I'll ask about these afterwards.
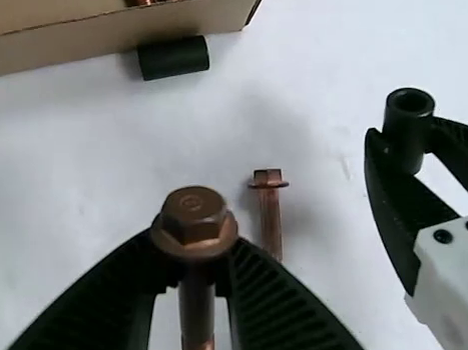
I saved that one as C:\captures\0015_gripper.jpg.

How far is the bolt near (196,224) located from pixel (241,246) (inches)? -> 0.6
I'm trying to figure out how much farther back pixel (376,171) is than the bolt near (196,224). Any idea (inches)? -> 3.4
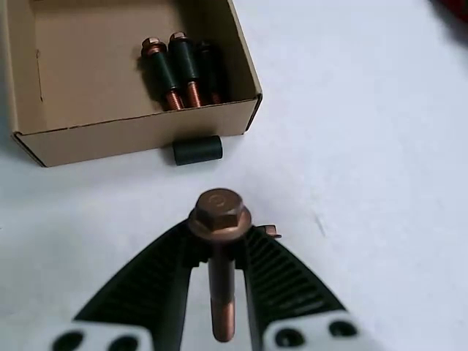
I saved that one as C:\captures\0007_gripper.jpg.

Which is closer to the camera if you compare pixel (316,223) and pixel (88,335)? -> pixel (88,335)
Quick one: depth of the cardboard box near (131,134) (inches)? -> 10.6
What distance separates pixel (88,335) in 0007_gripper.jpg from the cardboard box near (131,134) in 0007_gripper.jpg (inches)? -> 8.4
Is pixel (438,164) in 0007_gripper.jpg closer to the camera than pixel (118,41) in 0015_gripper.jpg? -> No
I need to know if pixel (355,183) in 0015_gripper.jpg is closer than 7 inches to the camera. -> No
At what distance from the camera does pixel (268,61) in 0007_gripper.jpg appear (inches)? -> 14.1
